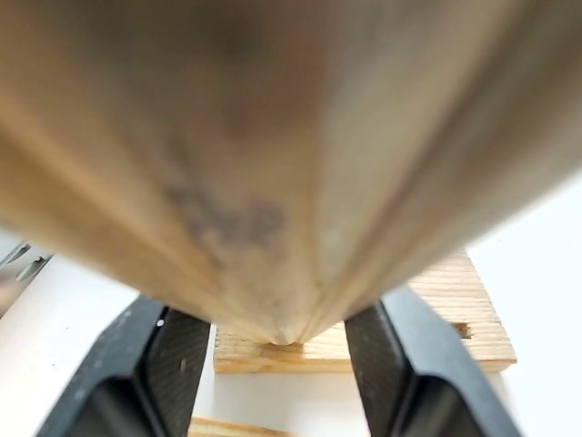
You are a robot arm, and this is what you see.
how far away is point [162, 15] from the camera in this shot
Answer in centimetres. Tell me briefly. 2.6 centimetres.
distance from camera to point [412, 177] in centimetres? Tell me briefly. The depth is 3.8 centimetres.
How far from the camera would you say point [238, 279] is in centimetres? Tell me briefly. I'd estimate 5.7 centimetres.
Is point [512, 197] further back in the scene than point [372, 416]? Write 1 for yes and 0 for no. 0
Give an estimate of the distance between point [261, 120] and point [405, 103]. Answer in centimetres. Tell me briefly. Looks like 1.7 centimetres.
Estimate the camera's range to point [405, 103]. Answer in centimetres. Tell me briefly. I'd estimate 3.1 centimetres.
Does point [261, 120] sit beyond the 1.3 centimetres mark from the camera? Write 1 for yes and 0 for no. 1
